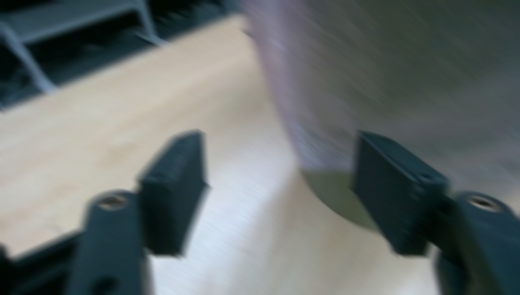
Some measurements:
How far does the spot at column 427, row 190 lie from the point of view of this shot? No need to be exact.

7 centimeters

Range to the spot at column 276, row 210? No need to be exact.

22 centimeters

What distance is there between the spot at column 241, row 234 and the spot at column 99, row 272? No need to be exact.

16 centimeters

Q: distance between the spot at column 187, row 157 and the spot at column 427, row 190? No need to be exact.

7 centimeters

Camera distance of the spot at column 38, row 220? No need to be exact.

22 centimeters

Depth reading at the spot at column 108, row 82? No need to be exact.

37 centimeters

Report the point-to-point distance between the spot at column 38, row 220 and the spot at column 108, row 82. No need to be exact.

22 centimeters

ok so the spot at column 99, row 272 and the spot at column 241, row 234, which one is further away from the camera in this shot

the spot at column 241, row 234

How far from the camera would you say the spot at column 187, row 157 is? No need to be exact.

9 centimeters

